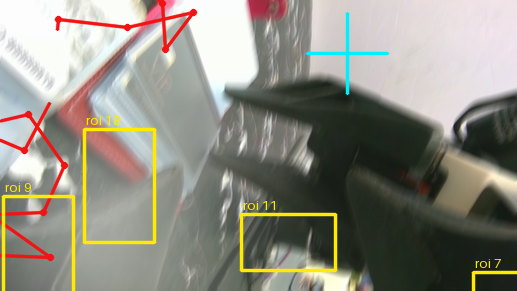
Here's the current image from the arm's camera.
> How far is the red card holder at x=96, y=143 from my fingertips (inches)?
3.2 in.
